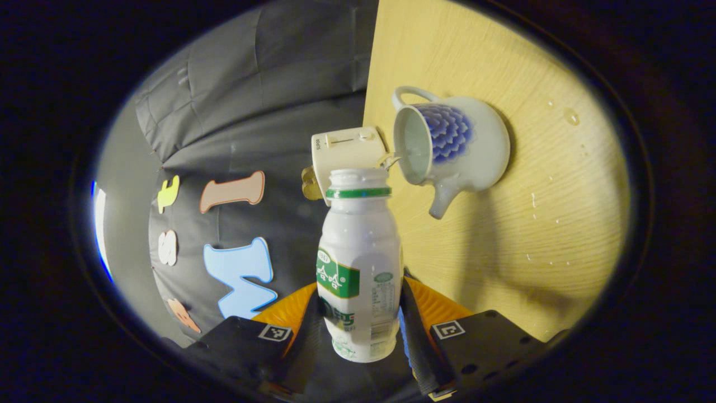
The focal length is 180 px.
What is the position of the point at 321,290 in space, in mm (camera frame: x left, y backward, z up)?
(26, -105, -64)

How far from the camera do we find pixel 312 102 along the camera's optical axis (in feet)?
2.035

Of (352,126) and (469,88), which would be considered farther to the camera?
(352,126)

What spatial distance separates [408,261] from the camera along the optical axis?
43.8cm

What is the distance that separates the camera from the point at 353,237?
9.3 cm

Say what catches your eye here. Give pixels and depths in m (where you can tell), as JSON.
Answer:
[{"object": "white water bottle", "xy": [358, 263]}, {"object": "wooden table", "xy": [548, 224]}, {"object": "white-and-blue teapot", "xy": [470, 151], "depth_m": 0.113}]

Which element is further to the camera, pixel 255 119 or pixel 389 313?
pixel 255 119

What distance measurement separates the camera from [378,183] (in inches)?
3.90

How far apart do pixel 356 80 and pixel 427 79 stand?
523mm

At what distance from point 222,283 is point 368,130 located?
2.309 ft

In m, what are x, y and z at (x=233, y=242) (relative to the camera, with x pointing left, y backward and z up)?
(0.427, -0.481, -0.142)

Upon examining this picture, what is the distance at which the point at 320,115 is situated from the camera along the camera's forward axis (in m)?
0.639

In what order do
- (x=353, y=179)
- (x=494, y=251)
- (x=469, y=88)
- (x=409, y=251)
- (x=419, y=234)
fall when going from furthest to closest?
(x=409, y=251) → (x=419, y=234) → (x=494, y=251) → (x=469, y=88) → (x=353, y=179)

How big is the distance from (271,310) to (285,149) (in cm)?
68.3

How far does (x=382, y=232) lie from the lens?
0.097m

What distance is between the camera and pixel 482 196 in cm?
16.6

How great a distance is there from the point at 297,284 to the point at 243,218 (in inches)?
12.09

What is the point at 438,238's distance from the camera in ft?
0.915
